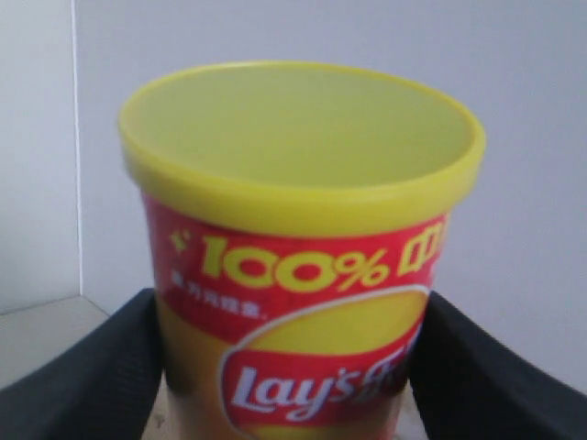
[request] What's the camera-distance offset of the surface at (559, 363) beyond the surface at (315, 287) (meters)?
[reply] around 0.199 m
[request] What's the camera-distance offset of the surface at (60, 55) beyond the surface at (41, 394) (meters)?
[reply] around 0.592 m
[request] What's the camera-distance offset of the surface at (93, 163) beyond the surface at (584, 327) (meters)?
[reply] around 0.440 m
